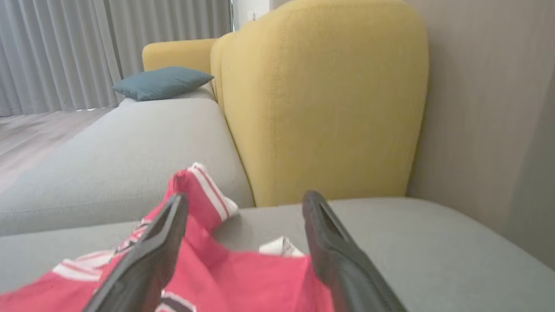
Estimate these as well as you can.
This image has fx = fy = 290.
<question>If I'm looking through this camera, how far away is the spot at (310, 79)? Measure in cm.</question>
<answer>48.4</answer>
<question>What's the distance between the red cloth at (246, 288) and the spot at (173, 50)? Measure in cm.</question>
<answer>272.9</answer>
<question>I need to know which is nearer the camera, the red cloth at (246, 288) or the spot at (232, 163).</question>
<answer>red cloth at (246, 288)</answer>
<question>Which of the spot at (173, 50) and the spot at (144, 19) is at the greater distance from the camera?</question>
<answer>spot at (144, 19)</answer>
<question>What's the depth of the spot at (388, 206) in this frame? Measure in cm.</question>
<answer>45.9</answer>
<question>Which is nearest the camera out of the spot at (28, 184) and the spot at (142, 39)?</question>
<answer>spot at (28, 184)</answer>
